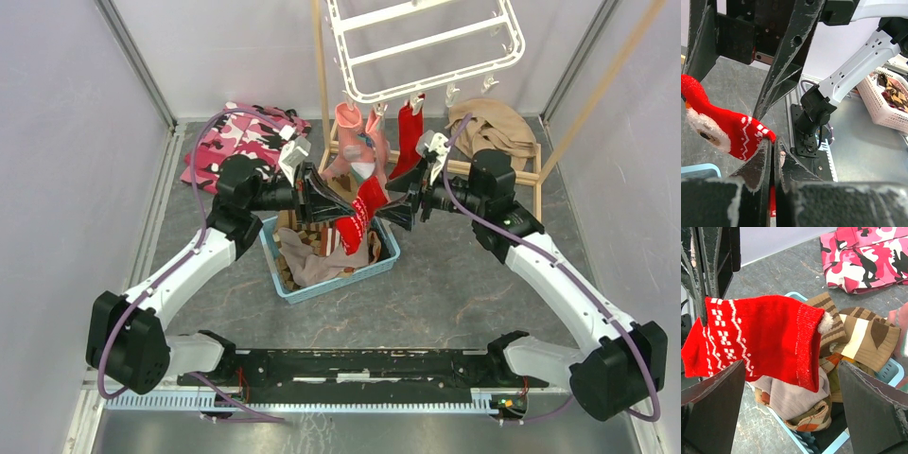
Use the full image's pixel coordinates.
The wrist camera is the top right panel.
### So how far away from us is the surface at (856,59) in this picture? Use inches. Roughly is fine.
19

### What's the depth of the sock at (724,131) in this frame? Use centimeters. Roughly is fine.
15

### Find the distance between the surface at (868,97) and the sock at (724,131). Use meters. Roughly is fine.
0.81

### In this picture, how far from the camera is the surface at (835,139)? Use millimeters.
673

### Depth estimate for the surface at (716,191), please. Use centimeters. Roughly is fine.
3

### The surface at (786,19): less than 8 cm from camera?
no

